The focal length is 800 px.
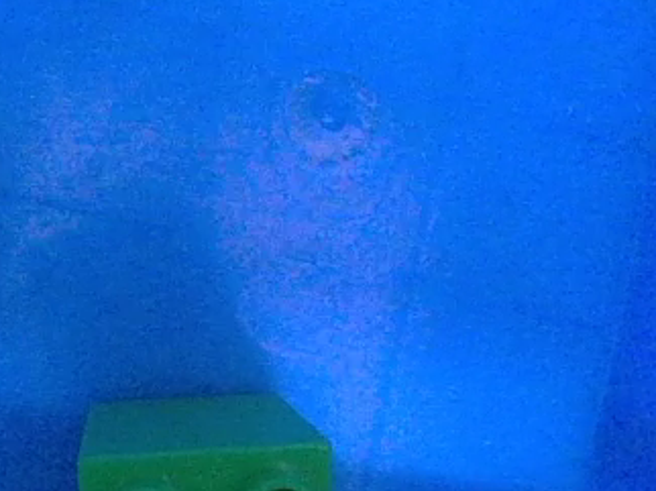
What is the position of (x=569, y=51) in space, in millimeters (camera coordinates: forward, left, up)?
(152, -43, 35)

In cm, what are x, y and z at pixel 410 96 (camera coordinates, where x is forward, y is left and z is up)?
(14.4, -1.4, 2.6)

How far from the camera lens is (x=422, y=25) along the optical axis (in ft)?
0.475

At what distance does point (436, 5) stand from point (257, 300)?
61 mm

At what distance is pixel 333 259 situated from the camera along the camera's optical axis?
139 mm

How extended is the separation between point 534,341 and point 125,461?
0.277ft

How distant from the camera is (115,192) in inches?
5.11

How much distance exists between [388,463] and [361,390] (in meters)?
0.014

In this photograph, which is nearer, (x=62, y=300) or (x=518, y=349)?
(x=62, y=300)

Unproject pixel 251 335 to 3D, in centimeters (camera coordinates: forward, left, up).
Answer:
(13.5, 1.3, -1.5)

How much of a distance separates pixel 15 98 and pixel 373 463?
0.283ft

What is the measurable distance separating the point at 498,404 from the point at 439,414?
12 millimetres

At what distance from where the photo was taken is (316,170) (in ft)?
0.455

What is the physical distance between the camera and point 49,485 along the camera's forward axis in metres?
0.125

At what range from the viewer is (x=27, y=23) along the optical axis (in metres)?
0.126

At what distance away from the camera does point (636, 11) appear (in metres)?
0.156

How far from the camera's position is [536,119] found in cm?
15.0

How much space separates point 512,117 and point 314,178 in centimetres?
3.8

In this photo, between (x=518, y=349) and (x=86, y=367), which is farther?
(x=518, y=349)

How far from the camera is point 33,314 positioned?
0.126 metres
